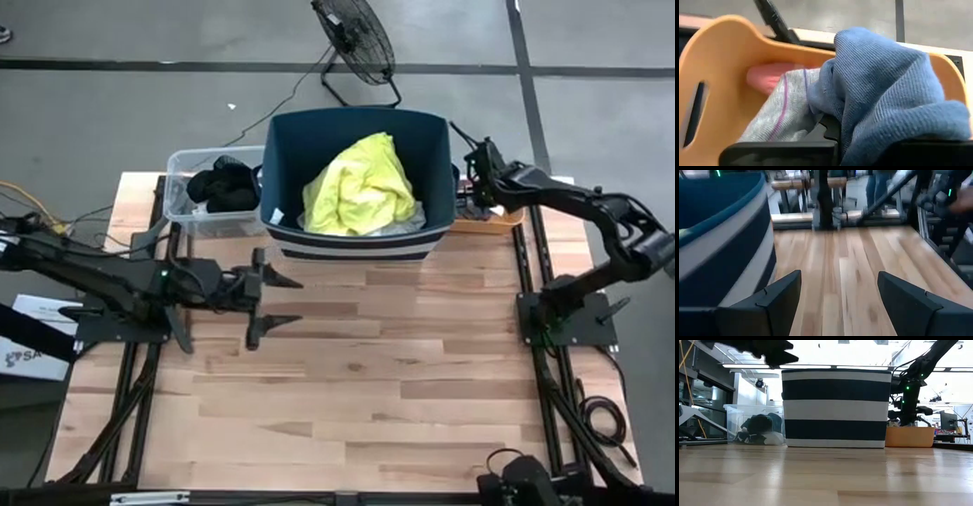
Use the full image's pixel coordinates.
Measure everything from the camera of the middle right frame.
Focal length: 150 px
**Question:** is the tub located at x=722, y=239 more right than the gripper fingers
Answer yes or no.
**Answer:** no

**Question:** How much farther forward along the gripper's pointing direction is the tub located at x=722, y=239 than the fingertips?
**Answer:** Looking down the gripper's axis, the fingertips are behind the tub located at x=722, y=239 by 7.2cm.

